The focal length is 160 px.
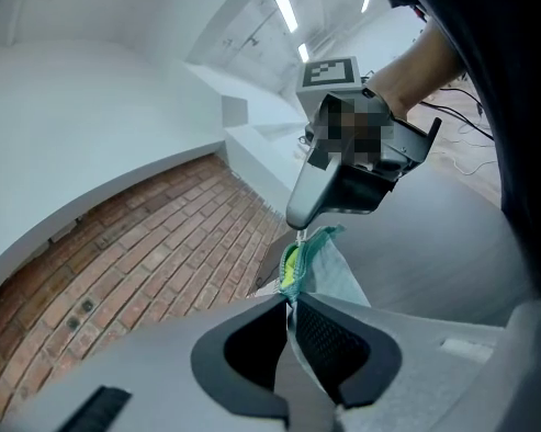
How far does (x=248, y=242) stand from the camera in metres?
0.883

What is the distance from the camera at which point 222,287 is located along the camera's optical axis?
651 mm

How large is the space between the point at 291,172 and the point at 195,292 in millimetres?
1042

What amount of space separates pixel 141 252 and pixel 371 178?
0.707 m

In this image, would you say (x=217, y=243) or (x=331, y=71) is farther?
(x=217, y=243)

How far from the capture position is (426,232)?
0.788 feet

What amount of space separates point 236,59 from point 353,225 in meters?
3.268

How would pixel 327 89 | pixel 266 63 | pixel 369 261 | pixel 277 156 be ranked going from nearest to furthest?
pixel 327 89 < pixel 369 261 < pixel 277 156 < pixel 266 63

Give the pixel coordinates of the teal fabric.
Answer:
(328, 271)

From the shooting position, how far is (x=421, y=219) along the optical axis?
26.8 centimetres

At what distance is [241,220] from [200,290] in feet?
1.465

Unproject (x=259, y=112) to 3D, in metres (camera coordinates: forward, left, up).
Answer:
(1.896, 0.166, 1.312)

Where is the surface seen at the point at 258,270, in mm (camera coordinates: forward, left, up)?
(812, 63, -271)

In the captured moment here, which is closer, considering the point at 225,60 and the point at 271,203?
the point at 271,203

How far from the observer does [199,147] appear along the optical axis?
856 mm

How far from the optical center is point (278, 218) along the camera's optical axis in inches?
46.24

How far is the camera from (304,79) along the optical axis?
139 millimetres

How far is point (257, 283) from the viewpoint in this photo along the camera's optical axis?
711 mm
